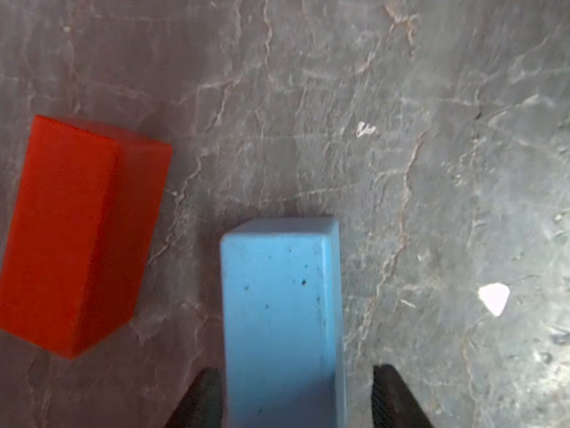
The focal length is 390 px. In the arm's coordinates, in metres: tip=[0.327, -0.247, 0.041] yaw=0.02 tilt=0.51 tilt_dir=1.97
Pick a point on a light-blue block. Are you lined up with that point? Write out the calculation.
Light-blue block: at (281, 332)
Spot straight below the gripper: (300, 379)
Gap right in the image ≈ -0.005 m
Gap up in the image ≈ 0.010 m
Image right, in the arm's axes = (cos(yaw), sin(yaw)) = (cos(0.02), sin(0.02)) = (1.000, 0.020)
Image up, in the arm's axes = (-sin(yaw), cos(yaw)) = (-0.020, 1.000)
Move = gap right · image right + gap up · image up = -0.005 · (1.000, 0.020) + 0.010 · (-0.020, 1.000) = (-0.005, 0.010) m
New position = tip + move = (0.327, -0.247) + (-0.005, 0.010) = (0.322, -0.237) m
Length of the move = √((-0.005)² + 0.010²) = 0.011 m
Lined up (within 0.02 m)? 0.011 < 0.02, so yes
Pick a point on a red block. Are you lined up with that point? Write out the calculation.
Red block: at (77, 234)
Spot straight below the gripper: (300, 379)
Gap right in the image ≈ -0.061 m
Gap up in the image ≈ 0.032 m
Image right, in the arm's axes = (cos(yaw), sin(yaw)) = (cos(0.02), sin(0.02)) = (1.000, 0.020)
Image up, in the arm's axes = (-sin(yaw), cos(yaw)) = (-0.020, 1.000)
Move = gap right · image right + gap up · image up = -0.061 · (1.000, 0.020) + 0.032 · (-0.020, 1.000) = (-0.062, 0.031) m
New position = tip + move = (0.327, -0.247) + (-0.062, 0.031) = (0.265, -0.216) m
Length of the move = √((-0.062)² + 0.031²) = 0.069 m
Lined up (within 0.02 m)? 0.069 ≥ 0.02, so no
